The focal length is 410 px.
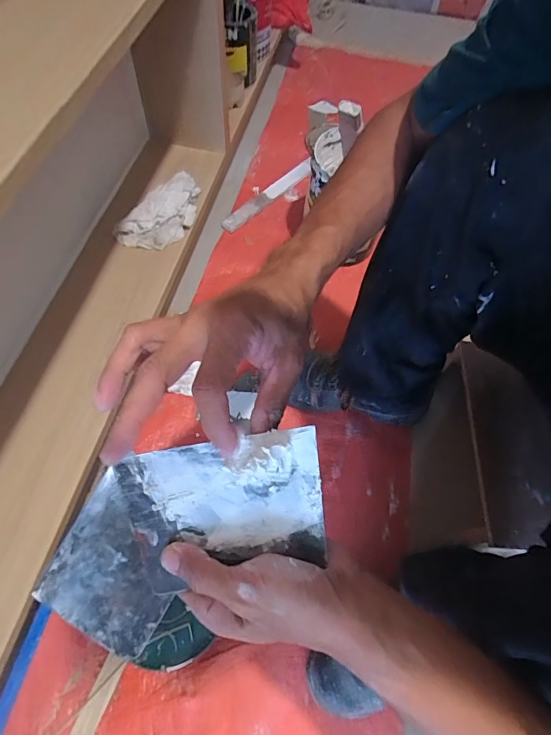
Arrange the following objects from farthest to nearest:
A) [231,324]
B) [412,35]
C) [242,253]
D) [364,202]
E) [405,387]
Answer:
[412,35] > [242,253] > [405,387] > [364,202] > [231,324]

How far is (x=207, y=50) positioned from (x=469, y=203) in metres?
0.798

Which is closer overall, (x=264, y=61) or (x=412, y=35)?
(x=264, y=61)

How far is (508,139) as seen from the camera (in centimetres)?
25.6

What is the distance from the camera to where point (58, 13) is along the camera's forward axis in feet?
1.471

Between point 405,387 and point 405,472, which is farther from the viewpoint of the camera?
point 405,472

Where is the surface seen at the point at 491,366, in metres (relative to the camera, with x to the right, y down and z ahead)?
(0.317, -0.002, 0.608)

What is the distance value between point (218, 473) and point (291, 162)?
3.137ft

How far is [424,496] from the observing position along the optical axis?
0.637m

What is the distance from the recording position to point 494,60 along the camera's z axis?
0.858 ft

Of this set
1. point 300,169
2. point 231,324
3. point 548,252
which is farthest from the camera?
point 300,169

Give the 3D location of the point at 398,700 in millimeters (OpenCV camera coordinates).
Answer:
(68, 184, 233)

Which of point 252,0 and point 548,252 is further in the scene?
point 252,0

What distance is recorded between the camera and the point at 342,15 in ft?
4.636

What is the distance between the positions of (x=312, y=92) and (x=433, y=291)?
3.539 feet

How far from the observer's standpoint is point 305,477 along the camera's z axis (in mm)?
255

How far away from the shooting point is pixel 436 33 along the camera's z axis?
1.386 m

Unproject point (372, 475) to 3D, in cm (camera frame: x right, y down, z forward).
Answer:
(15.5, 17.2, 66.2)

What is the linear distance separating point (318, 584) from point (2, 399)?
50.5 centimetres

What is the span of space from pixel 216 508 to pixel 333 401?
405 mm

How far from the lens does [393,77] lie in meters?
1.262

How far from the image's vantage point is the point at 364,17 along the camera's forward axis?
1.414m

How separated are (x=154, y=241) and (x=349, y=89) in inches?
36.62
